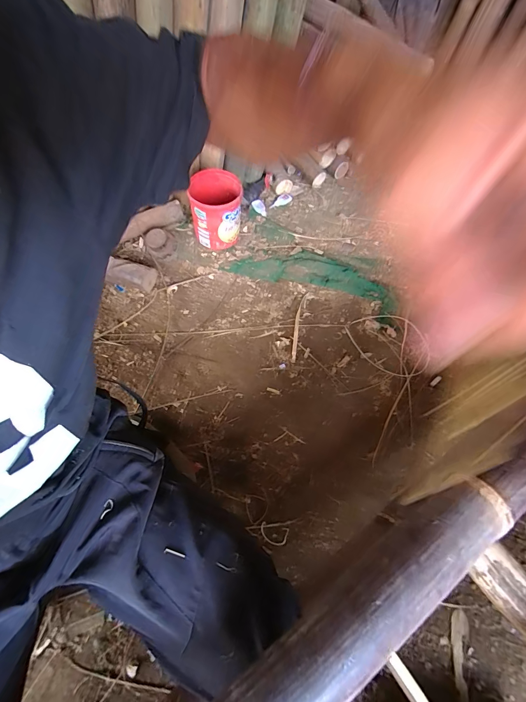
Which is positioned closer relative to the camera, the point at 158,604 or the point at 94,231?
the point at 94,231

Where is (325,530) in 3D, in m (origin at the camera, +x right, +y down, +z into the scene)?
(0.124, 0.352, 0.643)

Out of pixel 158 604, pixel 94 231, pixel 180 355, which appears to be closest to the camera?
pixel 94 231

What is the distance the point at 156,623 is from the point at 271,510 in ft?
1.085

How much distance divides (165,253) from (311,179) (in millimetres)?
544

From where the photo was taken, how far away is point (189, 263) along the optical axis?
3.075ft

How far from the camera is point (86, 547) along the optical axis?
393 mm

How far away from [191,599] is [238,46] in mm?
504

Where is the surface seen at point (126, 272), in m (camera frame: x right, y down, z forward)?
(-0.352, -0.202, 0.844)

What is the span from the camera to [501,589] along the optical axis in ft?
1.103

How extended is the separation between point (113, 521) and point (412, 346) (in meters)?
0.754

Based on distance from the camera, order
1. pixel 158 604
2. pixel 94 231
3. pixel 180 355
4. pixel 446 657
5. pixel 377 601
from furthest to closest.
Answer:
pixel 180 355
pixel 446 657
pixel 158 604
pixel 377 601
pixel 94 231

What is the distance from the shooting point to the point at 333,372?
801 millimetres

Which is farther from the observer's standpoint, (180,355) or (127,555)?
(180,355)

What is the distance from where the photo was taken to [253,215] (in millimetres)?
1038

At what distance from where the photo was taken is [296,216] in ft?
3.402

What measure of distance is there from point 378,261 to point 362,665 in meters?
0.893

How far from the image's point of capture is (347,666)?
289mm

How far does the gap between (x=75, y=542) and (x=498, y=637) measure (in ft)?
2.362

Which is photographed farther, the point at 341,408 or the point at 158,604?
the point at 341,408

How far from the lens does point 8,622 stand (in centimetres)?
36.8

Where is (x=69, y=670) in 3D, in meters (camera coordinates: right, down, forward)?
(-0.320, 0.529, 0.541)

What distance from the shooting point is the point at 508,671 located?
0.554 meters
